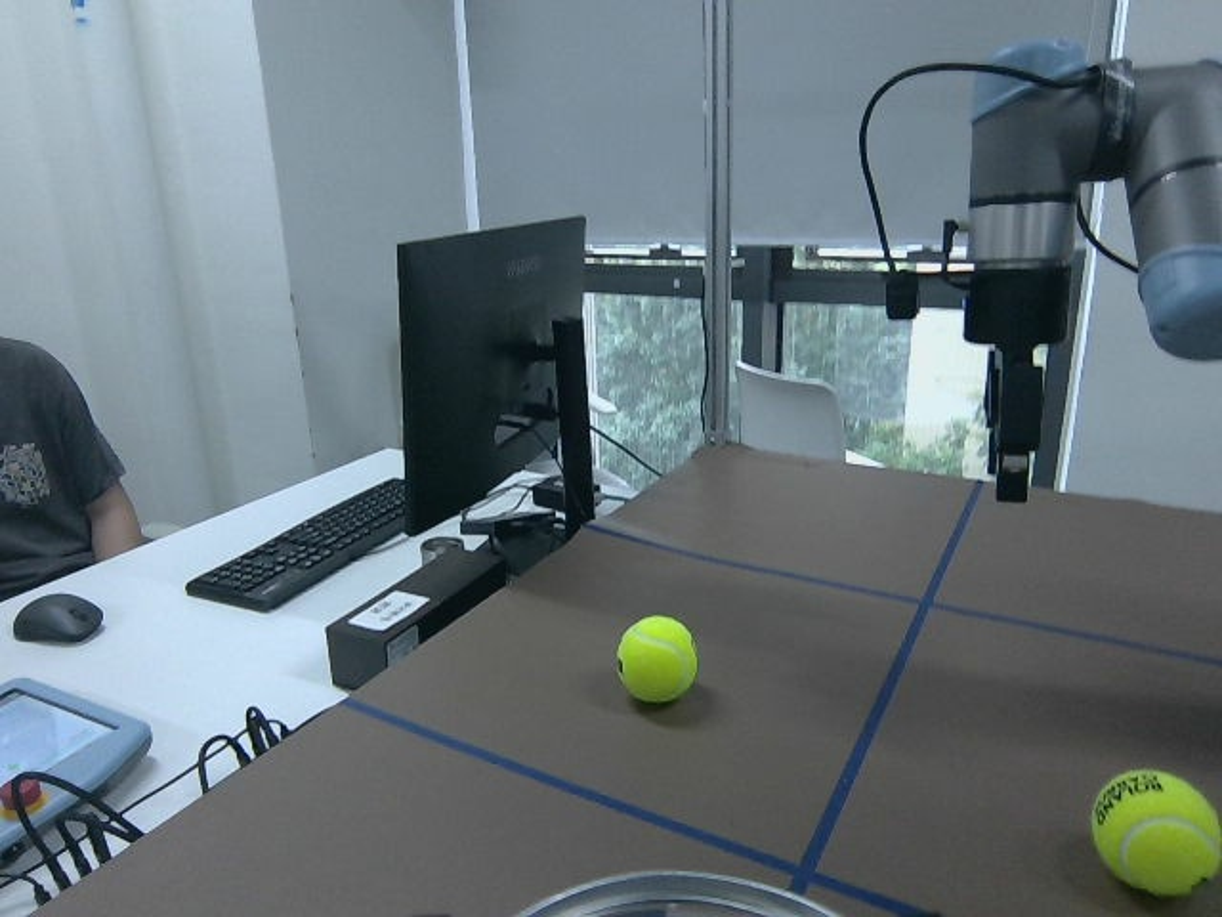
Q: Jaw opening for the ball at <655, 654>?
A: 0.063 m, roughly.
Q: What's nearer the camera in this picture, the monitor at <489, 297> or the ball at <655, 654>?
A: Going with the ball.
